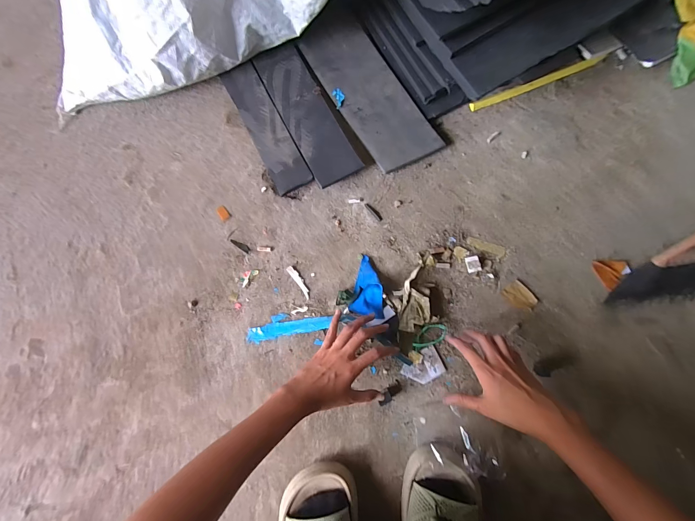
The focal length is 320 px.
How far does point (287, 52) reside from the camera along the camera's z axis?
0.59 meters

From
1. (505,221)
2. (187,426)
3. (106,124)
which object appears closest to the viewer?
(187,426)

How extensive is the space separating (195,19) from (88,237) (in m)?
0.38

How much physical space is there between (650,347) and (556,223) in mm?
227

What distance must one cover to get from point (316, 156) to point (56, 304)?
0.48 m

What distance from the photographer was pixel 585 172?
1.793 feet

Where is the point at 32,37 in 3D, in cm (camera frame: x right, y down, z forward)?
(-61.2, -43.4, 62.4)

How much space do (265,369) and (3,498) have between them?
1.295 ft

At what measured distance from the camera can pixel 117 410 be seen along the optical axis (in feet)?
1.57

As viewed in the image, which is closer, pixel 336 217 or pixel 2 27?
pixel 336 217

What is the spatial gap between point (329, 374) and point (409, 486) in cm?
19.7

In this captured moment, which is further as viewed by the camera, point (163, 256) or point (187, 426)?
point (163, 256)

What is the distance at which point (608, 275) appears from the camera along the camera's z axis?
0.50 meters

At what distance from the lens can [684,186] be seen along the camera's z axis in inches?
20.69

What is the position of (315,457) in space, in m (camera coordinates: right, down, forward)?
(-0.047, 0.287, 0.467)

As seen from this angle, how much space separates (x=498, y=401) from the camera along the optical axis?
36.3 centimetres

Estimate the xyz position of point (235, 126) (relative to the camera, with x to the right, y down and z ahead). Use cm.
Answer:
(-20.4, -24.4, 58.5)

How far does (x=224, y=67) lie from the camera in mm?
565

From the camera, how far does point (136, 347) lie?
50.3 cm

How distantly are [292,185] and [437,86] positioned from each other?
0.30 m

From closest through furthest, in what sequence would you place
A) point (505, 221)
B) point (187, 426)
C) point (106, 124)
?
point (187, 426)
point (505, 221)
point (106, 124)

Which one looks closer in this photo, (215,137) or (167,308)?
(167,308)

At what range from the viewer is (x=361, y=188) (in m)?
0.55
